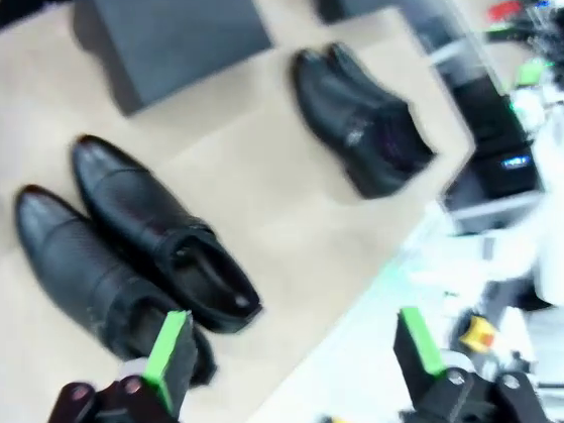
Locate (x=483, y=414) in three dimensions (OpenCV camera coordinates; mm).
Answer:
(59, 60, 85)

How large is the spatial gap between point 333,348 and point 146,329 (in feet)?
1.49

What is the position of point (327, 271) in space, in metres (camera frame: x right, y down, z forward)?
(0.065, 0.085, 0.518)

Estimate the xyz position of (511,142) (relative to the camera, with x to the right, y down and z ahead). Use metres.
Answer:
(1.117, -0.341, 1.526)

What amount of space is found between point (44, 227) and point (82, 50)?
235mm

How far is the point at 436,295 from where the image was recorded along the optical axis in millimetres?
811

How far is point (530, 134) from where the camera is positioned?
1474 millimetres

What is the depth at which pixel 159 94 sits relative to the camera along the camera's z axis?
36.7 cm

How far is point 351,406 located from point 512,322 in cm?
67.6

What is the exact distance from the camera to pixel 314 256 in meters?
0.51

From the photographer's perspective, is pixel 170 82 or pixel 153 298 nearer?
pixel 153 298

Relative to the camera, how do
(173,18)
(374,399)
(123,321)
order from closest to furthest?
1. (123,321)
2. (173,18)
3. (374,399)

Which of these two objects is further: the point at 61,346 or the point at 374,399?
the point at 374,399

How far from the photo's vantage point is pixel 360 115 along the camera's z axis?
51.0cm

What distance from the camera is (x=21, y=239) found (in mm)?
298

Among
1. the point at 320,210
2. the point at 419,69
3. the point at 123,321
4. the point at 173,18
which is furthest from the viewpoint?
the point at 419,69

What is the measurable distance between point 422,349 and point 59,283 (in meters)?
0.32

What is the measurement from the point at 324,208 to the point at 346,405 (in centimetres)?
41.2

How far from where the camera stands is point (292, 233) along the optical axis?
0.50m

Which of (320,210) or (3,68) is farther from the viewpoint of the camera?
(320,210)

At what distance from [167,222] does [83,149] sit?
125mm

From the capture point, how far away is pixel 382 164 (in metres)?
0.52

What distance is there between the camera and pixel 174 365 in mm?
112
